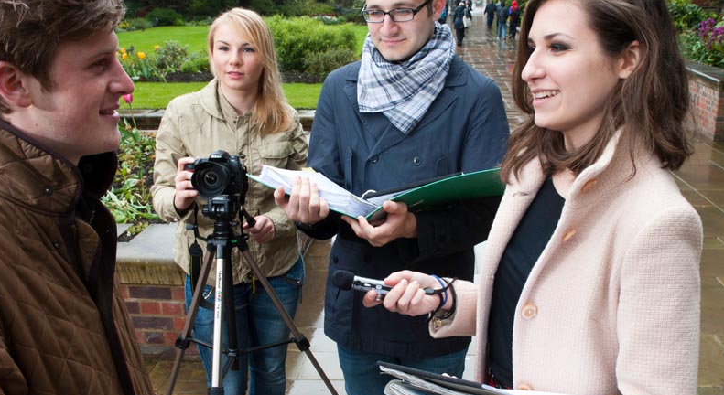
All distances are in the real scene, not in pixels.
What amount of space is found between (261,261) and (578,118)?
166 centimetres

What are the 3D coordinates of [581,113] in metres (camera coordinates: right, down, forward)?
(0.46, -0.17, 1.47)

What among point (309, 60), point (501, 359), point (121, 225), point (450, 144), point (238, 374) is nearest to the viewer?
point (501, 359)

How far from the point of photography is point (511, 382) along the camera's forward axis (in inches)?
65.7

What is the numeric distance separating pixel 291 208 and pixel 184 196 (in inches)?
20.8

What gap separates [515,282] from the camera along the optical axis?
161 cm

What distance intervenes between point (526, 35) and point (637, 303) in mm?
703

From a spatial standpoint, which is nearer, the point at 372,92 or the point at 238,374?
the point at 372,92

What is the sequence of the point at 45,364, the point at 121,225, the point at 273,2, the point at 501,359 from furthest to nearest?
1. the point at 273,2
2. the point at 121,225
3. the point at 501,359
4. the point at 45,364

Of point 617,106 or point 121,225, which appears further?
point 121,225

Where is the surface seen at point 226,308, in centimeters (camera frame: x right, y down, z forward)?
(-48, 39, 250)

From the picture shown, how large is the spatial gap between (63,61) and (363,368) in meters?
1.41

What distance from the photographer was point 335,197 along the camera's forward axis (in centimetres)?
201

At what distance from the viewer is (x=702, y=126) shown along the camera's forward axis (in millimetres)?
10472

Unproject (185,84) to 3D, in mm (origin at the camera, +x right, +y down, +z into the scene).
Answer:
(-2786, -1778, 11399)

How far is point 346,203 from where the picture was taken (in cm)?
203

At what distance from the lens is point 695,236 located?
1.25 metres

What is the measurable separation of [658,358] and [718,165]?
27.5 feet

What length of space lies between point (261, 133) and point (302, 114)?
192 inches

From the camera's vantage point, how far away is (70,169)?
4.40ft

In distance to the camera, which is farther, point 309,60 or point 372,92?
point 309,60

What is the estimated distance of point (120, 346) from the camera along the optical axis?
4.77ft

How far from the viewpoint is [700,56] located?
12.4 m
